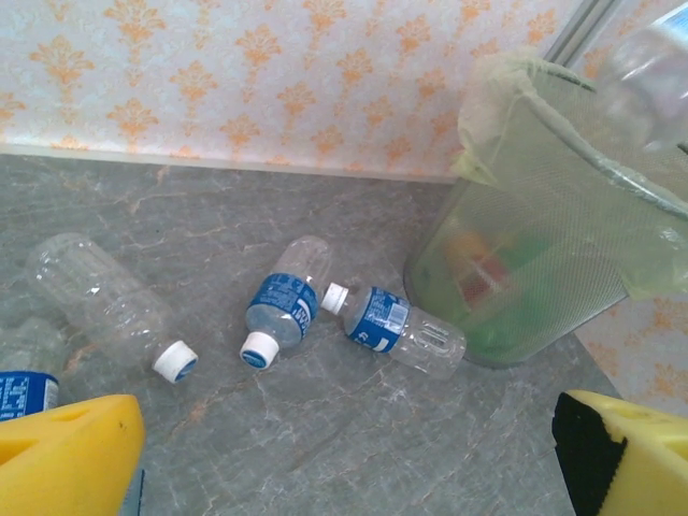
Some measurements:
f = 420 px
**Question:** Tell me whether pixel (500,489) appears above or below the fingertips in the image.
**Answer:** below

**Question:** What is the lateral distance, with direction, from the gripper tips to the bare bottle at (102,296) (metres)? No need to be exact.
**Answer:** 0.20m left

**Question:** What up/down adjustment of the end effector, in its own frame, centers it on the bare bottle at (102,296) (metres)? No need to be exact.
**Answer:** 0.11m down

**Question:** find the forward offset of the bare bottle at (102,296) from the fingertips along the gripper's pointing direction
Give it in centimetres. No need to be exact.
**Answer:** 23cm

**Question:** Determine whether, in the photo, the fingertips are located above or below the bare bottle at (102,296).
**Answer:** below

